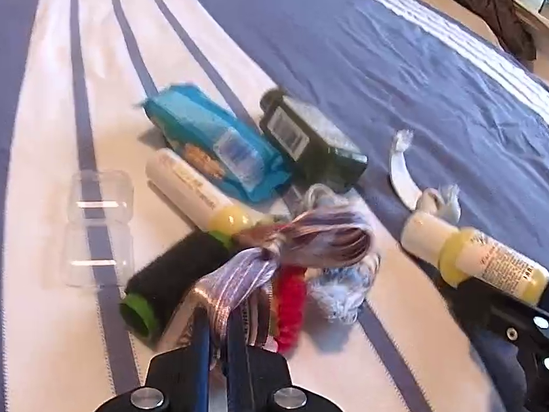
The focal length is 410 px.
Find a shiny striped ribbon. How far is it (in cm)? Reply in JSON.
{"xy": [251, 278], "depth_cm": 13.1}
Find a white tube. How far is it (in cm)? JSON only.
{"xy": [192, 193], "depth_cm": 19.6}
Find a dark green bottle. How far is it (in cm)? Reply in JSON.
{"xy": [310, 144], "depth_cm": 21.6}
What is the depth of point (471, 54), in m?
0.585
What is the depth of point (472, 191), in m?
0.248
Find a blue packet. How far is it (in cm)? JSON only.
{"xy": [212, 140], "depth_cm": 21.8}
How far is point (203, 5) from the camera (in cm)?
45.0
